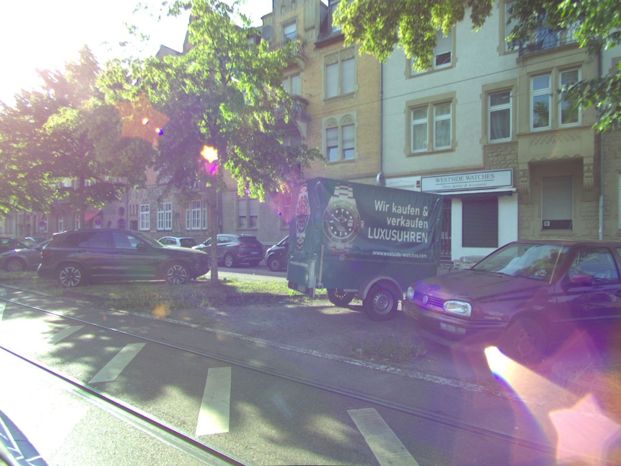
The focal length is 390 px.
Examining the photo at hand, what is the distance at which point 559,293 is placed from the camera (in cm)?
428

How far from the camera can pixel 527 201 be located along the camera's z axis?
49.7 ft

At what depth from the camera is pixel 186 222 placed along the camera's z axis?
27.9 m

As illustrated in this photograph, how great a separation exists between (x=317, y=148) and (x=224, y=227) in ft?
59.1

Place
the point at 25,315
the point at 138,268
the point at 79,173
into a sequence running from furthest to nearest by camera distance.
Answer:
the point at 79,173, the point at 138,268, the point at 25,315

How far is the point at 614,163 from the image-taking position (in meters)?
13.7

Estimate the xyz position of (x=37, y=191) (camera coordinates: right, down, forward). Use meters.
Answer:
(-15.29, -2.27, 21.60)

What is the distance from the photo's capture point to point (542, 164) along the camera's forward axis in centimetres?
1469

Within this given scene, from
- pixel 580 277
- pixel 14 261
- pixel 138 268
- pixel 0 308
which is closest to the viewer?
pixel 580 277

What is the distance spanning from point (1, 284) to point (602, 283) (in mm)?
15031

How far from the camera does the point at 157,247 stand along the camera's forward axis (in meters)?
11.5

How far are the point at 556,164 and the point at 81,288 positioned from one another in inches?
646

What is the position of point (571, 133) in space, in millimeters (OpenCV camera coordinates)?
(9129, -3390, 13555)

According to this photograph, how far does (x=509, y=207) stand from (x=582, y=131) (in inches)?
139

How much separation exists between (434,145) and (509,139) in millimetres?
3071

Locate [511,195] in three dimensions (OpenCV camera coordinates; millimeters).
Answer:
(7918, -1444, 15244)

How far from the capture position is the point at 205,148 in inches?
329

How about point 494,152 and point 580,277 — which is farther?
point 494,152

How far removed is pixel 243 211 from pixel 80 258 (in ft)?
47.3

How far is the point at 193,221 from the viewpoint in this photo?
2761cm

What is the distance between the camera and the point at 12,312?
7.92 m

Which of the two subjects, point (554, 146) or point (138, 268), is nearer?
point (138, 268)

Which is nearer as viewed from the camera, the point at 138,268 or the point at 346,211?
the point at 346,211
